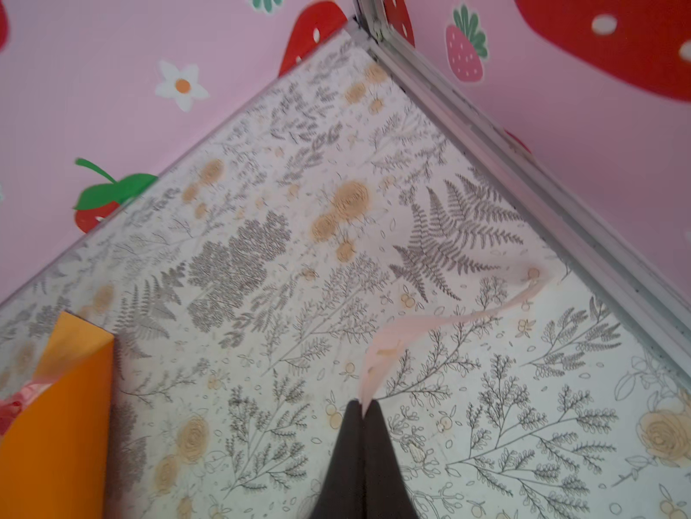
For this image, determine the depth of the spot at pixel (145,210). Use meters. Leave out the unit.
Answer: 0.444
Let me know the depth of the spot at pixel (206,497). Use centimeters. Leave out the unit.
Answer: 28.6
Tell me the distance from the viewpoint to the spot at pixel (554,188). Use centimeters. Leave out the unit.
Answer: 28.1
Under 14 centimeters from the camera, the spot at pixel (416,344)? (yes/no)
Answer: No
